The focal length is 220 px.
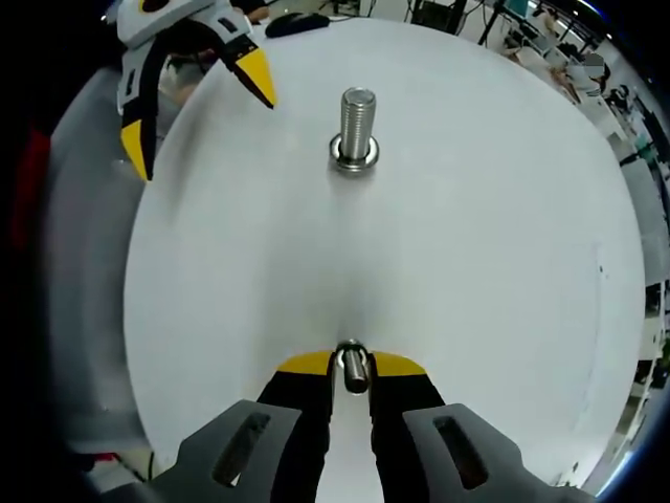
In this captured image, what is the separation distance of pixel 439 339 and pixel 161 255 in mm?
231

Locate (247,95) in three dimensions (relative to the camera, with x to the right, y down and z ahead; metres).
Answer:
(-0.104, -0.176, 0.181)

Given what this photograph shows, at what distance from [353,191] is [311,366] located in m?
0.119

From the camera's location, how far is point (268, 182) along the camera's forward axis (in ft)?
0.516

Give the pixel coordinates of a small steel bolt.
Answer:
(356, 369)

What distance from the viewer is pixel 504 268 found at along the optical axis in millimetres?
145

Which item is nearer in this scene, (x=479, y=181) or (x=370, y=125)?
(x=370, y=125)

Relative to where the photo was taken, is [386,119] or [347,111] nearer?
[347,111]

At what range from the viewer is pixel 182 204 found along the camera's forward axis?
0.155m

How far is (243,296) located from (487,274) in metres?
0.180

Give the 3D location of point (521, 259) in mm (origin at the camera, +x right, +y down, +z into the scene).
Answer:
(155, 3, 147)

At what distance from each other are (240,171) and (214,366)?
0.155m

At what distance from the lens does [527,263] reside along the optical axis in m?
0.146

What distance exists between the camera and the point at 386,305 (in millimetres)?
140

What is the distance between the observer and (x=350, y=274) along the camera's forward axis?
5.68 inches

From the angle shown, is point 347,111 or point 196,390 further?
point 196,390

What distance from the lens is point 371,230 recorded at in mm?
150

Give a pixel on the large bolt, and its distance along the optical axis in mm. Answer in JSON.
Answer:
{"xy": [356, 116], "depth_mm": 106}

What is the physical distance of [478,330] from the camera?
136mm
